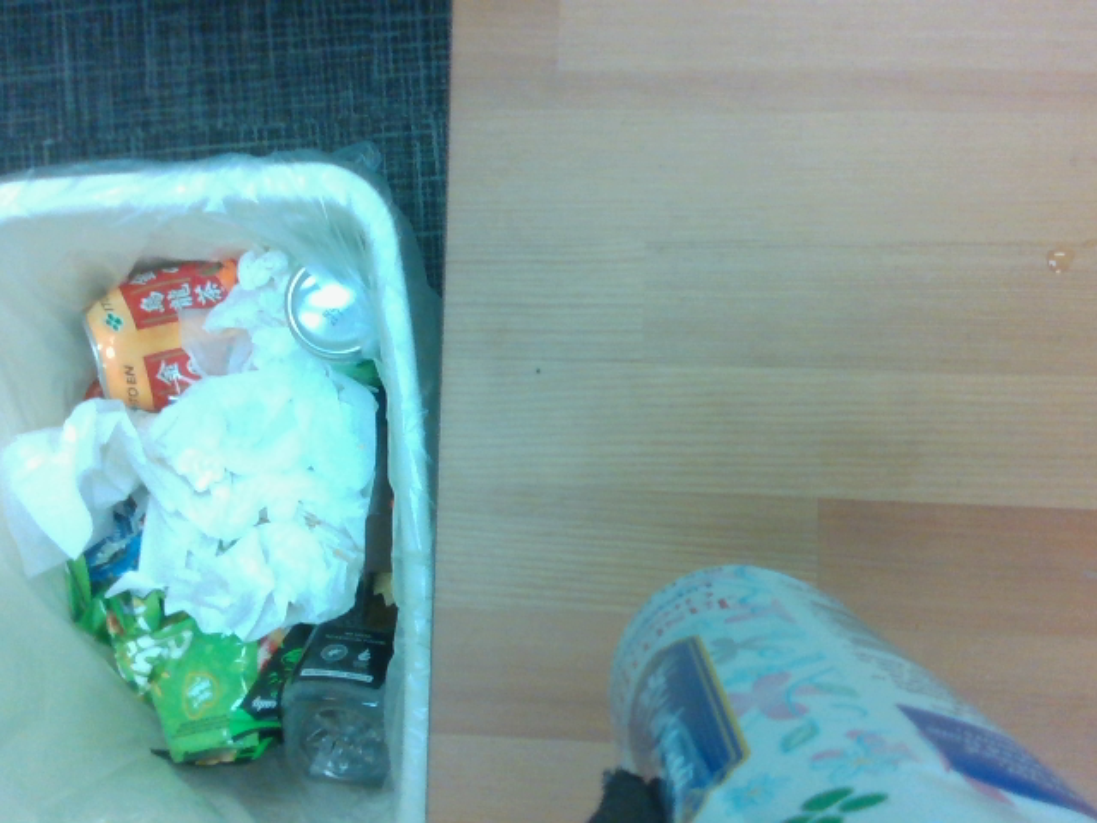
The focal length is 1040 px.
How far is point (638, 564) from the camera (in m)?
0.35
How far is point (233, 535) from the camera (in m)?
0.55
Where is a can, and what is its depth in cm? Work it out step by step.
Position in the image: (146, 369)
Opposite edges: (155, 270), (181, 389)
Apparent size = sqrt((181 - 155)**2 + (389 - 270)**2) = 122 px
True size ~ 6.5 cm
Distance = focal length * true size / apparent size = 1040 * 6.5 / 122 = 55.4 cm
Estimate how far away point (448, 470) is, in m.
0.36
